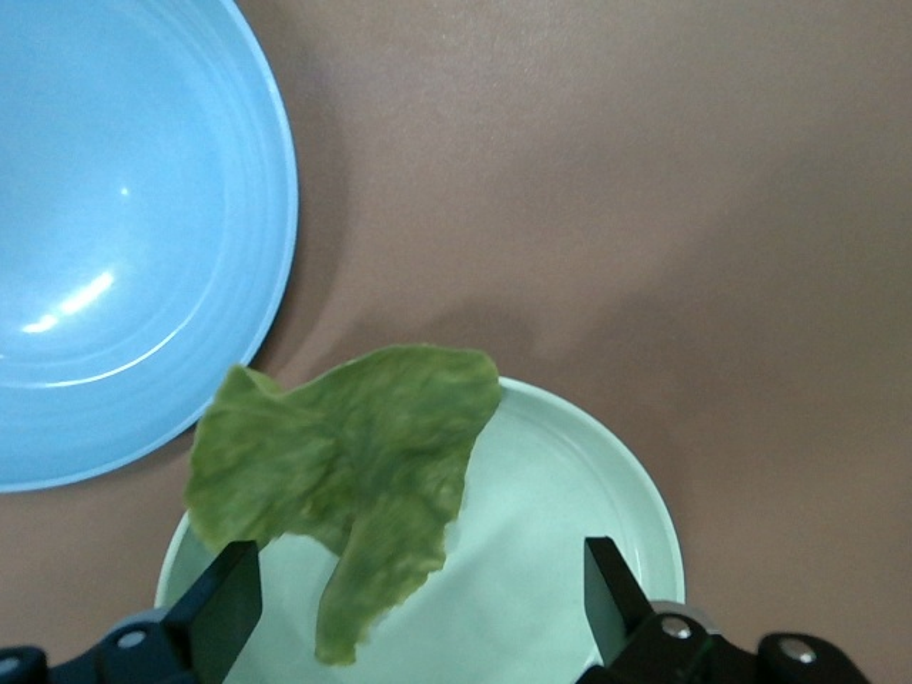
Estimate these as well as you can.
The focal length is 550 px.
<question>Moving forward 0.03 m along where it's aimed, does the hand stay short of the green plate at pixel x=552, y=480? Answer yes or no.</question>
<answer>Yes.</answer>
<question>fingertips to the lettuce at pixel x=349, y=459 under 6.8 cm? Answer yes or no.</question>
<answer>Yes.</answer>
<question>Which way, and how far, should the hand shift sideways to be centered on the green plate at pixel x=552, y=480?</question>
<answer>About 1.8 in to the right.</answer>
